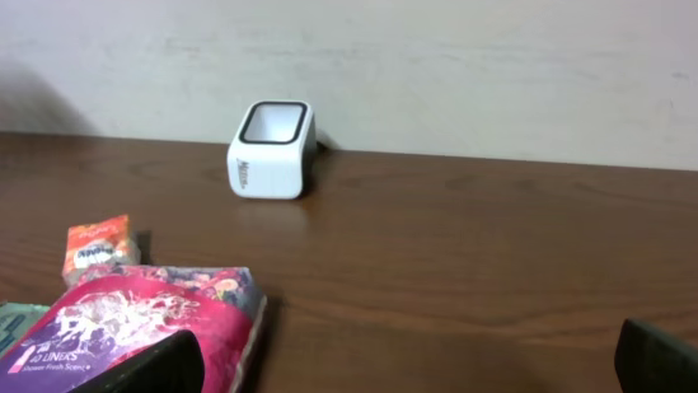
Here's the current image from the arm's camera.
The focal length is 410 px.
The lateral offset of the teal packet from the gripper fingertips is 10 inches to the left.
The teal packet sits 11 inches from the camera.
